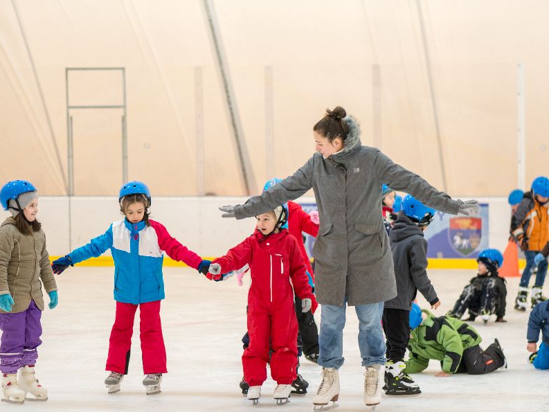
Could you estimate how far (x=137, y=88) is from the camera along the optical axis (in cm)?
2410

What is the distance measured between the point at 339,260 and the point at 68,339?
15.6ft

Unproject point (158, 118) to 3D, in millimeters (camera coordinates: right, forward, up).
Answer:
(-1561, 24186, 1171)

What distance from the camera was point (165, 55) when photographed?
25533 mm

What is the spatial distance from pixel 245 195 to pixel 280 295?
15.1m

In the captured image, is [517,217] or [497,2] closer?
[517,217]

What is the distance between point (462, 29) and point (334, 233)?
17.5 meters

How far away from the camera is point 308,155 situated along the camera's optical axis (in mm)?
23764

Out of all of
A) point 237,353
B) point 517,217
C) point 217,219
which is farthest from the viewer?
point 217,219

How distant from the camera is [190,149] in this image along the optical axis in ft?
78.7

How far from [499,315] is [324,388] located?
6.01 meters

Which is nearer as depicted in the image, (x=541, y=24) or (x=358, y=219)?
(x=358, y=219)

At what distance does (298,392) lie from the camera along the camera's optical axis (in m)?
8.87

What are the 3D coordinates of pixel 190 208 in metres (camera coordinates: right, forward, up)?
(-1.06, 22.82, -0.04)

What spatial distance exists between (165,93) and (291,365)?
52.2 ft

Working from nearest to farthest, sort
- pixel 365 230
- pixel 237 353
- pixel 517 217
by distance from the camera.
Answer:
1. pixel 365 230
2. pixel 237 353
3. pixel 517 217

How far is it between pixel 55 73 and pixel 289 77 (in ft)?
10.8

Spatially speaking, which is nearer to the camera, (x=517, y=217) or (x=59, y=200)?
(x=517, y=217)

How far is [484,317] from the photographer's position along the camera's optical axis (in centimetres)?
1375

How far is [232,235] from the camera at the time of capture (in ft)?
74.5

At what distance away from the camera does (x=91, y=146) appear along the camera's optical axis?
2343cm

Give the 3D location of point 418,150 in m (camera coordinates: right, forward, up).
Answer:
(1.94, 24.19, 0.75)

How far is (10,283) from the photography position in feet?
28.3
